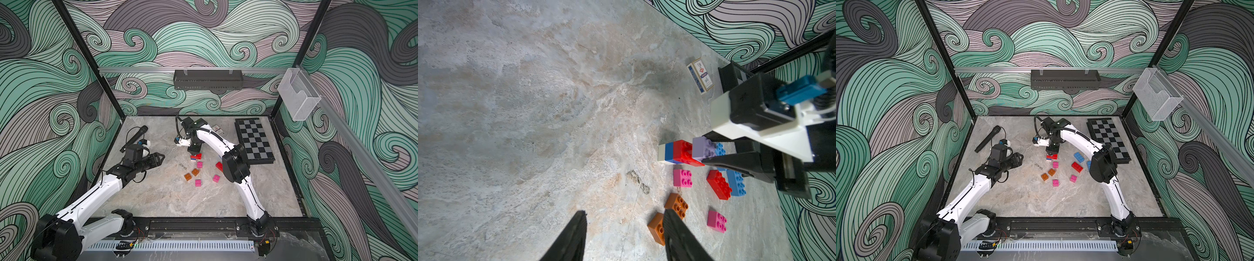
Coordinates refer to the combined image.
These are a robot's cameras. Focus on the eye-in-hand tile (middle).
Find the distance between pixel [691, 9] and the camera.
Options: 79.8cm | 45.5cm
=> 45.5cm
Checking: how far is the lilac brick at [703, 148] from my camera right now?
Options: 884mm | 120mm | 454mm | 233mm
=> 233mm
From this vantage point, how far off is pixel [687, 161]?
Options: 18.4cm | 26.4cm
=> 26.4cm
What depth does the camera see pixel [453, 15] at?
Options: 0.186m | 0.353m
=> 0.186m
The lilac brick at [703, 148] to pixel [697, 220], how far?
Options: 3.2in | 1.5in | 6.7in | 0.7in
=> 6.7in
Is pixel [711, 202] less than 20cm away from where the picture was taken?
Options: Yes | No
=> No
